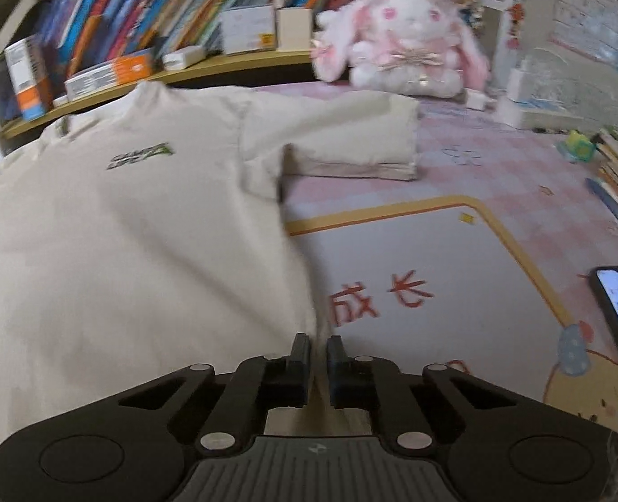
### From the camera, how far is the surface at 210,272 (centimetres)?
approximately 19.7cm

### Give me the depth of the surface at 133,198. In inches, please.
approximately 10.1in

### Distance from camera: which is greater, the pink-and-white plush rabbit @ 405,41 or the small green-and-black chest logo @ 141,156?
the pink-and-white plush rabbit

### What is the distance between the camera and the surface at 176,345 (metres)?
approximately 0.163m

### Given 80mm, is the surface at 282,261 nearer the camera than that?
no

